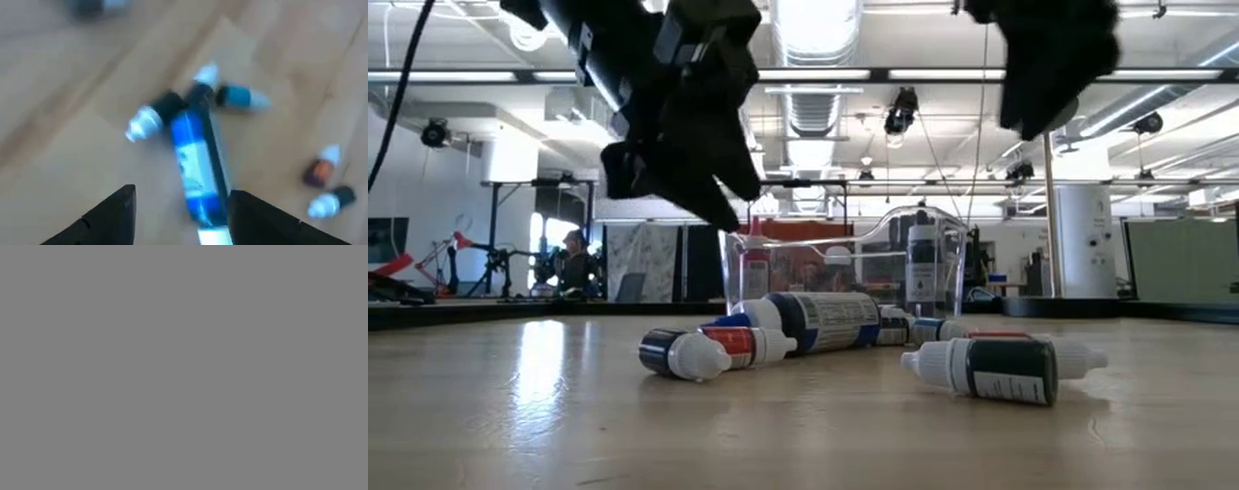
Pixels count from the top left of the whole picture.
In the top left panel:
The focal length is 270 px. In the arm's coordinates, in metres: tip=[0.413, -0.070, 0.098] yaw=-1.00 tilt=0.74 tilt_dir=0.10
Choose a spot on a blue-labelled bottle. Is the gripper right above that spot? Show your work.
Blue-labelled bottle: pixel (198, 177)
Where the gripper would land: (127, 212)
Error right in the picture ≈ 0.038 m
Error up in the picture ≈ 0.021 m
Picture right, in the arm's axes = (cos(yaw), sin(yaw)) = (cos(-1.00), sin(-1.00)) = (0.540, -0.841)
Picture up, in the arm's axes = (-sin(yaw), cos(yaw)) = (0.841, 0.540)
Move = error right × picture right + error up × picture up = 0.038 × (0.540, -0.841) + 0.021 × (0.841, 0.540) = (0.038, -0.021) m
Goal = tip + move = (0.413, -0.070) + (0.038, -0.021) = (0.451, -0.091) m
Length of the move = √(0.038² + (-0.021)²) = 0.043 m
Lined up (within 0.02 m)? 0.043 ≥ 0.02, so no
